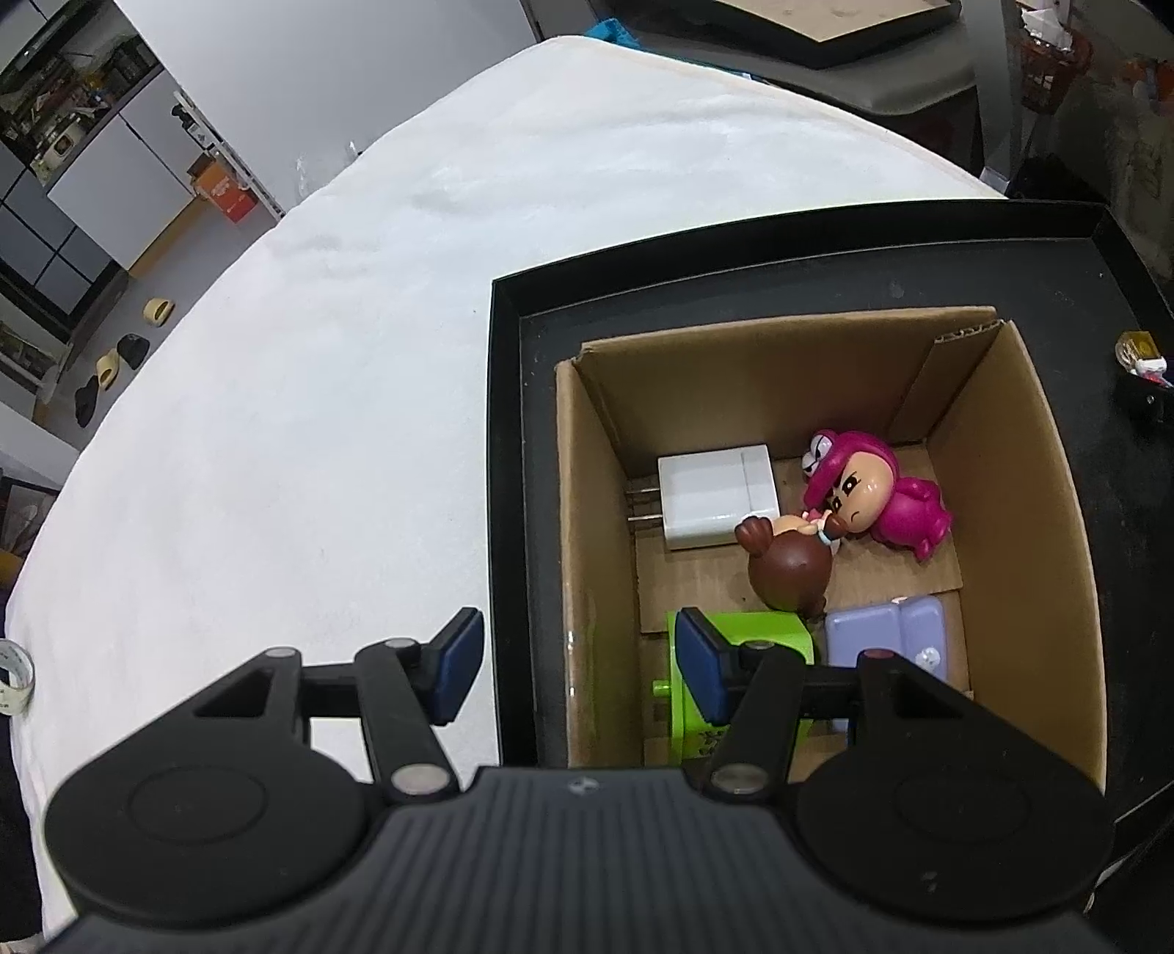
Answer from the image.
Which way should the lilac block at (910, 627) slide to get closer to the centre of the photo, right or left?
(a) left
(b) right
a

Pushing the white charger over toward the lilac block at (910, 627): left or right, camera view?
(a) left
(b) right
b

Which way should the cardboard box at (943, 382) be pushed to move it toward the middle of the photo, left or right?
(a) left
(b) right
a

